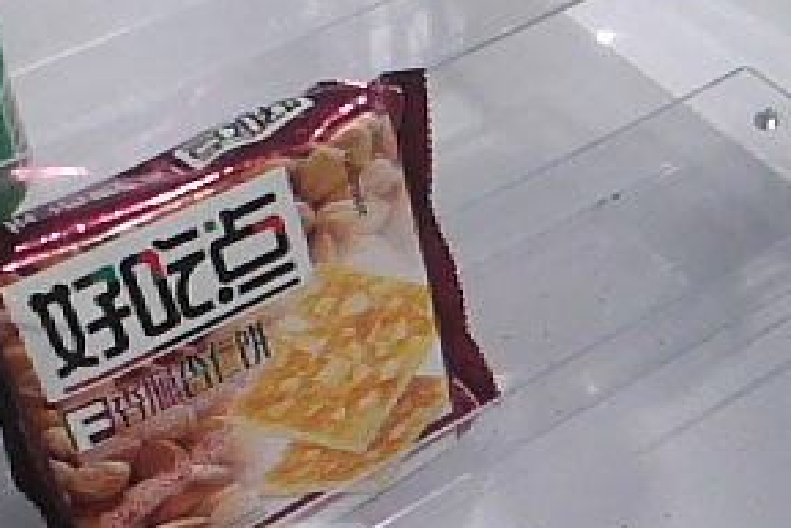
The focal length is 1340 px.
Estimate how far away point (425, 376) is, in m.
0.407
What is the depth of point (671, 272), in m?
0.492
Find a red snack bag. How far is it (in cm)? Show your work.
Location: (209, 340)
Edge pixels: (6, 437), (442, 238)
Size in pixels = sqrt((442 - 6)**2 + (437 - 238)**2) = 479 px
True size ~ 13.7 cm
Depth = focal length * true size / size in pixels = 1340 * 13.7 / 479 = 38.3 cm
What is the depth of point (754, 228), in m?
0.505
